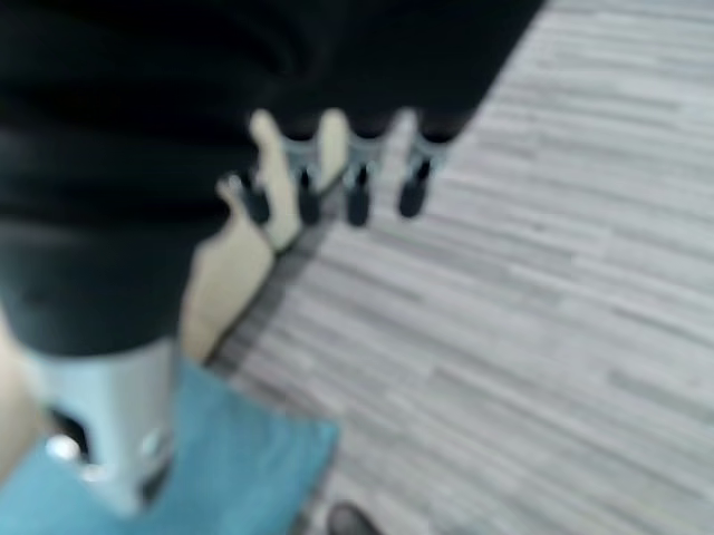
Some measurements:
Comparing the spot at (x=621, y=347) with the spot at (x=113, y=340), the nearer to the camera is the spot at (x=113, y=340).
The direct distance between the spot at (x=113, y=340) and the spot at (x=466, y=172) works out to 84.4 centimetres.
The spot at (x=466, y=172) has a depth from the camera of 80.2 centimetres.
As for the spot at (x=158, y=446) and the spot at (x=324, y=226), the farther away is the spot at (x=324, y=226).
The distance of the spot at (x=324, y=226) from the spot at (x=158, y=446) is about 73.5 centimetres.
